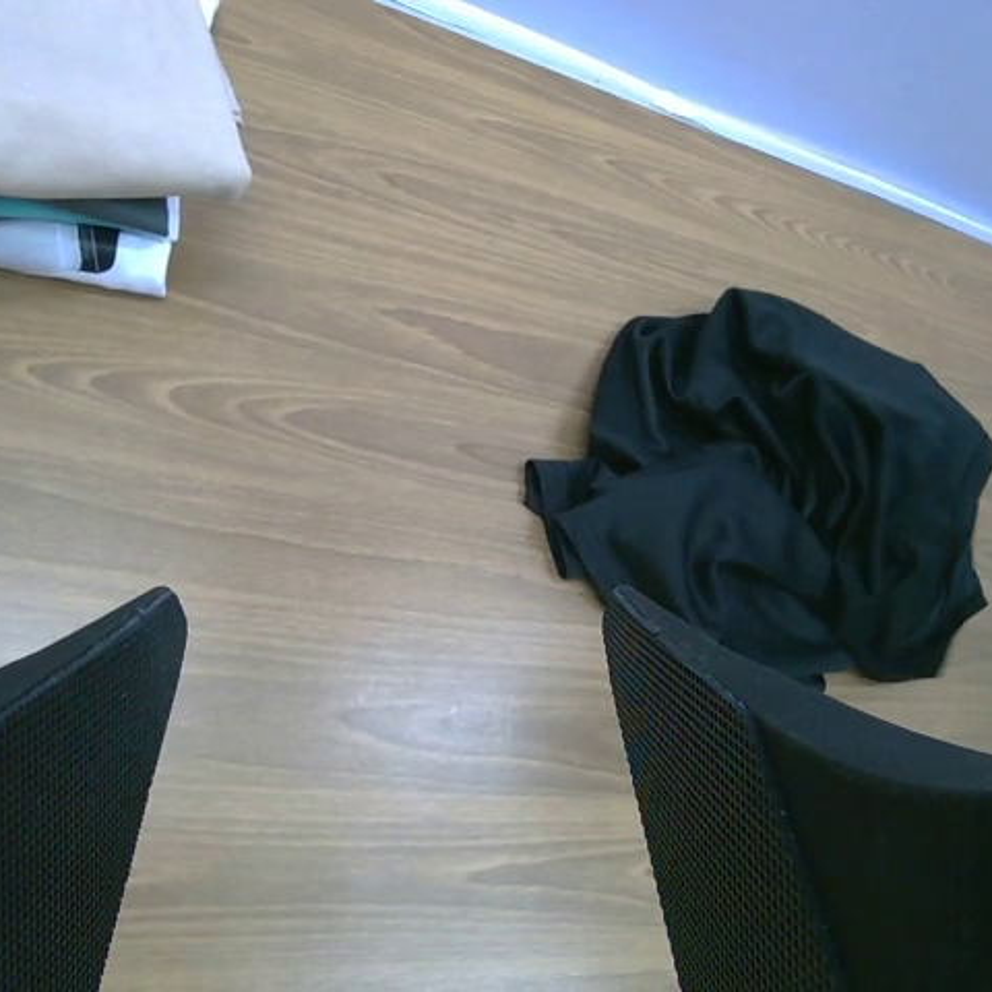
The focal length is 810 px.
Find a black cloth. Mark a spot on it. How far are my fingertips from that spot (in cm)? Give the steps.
Where the fingertips would meet: at (388, 608), depth: about 14.9 cm
Black cloth: at (778, 480), depth: about 47.3 cm
Ahead = object depth - fingertip depth = 47.3 - 14.9 = 32.4 cm
Right of the fingertips: about 21.5 cm
Down from the fingertips: about -3.4 cm
Total distance = sqrt(ahead^2 + right^2 + down^2) = sqrt(32.4^2 + 21.5^2 + (-3.4)^2) = 39.0 cm
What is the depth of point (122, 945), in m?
0.315
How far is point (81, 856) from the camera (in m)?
0.107
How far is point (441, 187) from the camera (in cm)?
49.6
